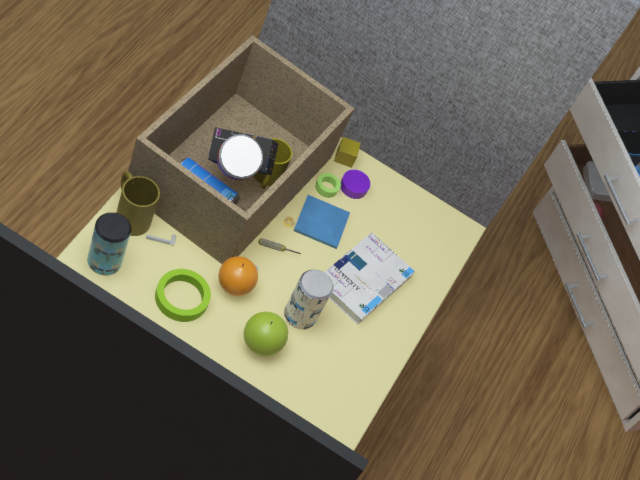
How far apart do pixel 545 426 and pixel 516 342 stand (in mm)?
246

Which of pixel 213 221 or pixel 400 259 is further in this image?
pixel 400 259

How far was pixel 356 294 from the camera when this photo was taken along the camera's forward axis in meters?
2.441

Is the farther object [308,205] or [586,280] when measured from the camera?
[586,280]

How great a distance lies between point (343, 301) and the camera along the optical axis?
2424 millimetres

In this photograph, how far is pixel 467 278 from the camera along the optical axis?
3.406m

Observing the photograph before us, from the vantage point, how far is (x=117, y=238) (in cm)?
224.2

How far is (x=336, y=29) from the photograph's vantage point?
2.735 m

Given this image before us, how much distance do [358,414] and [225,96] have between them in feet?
2.431

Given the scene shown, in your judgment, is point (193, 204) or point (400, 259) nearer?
point (193, 204)

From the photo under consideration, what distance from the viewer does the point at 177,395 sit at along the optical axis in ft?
6.482

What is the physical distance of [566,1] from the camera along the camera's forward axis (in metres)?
2.400

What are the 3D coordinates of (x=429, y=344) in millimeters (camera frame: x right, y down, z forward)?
(286, 273, 3252)

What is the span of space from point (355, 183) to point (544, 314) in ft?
3.382

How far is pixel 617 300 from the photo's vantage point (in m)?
3.073

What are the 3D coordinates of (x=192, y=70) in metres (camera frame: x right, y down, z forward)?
(-0.363, -0.482, 3.541)

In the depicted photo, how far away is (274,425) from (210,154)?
706 mm
